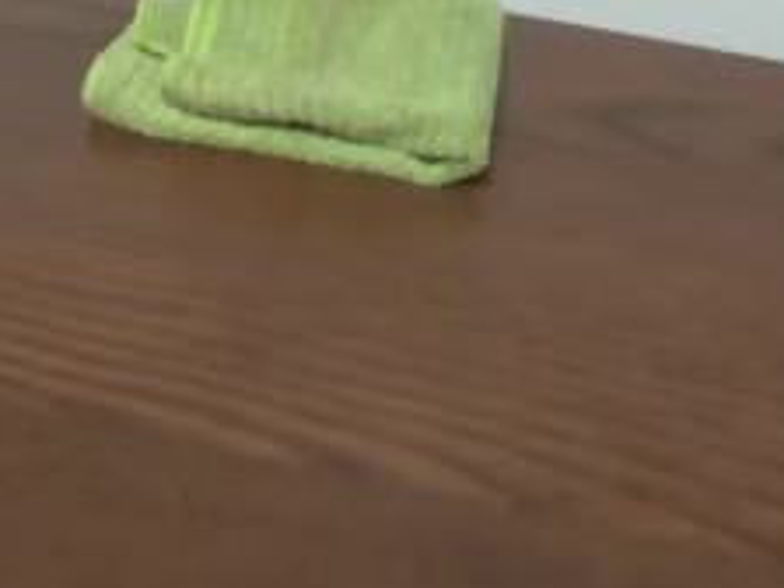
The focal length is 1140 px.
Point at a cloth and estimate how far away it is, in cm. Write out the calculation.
Location: (323, 61)
Opposite edges: (131, 26), (496, 90)
Apparent size = √((496 - 131)² + (90 - 26)²) = 371 px
Actual size ≈ 16.0 cm
Depth = focal length × actual size / apparent size = 1140 × 16.0 / 371 = 49.2 cm
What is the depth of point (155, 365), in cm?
35.7
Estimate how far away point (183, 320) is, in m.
0.378
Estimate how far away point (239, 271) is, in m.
0.404
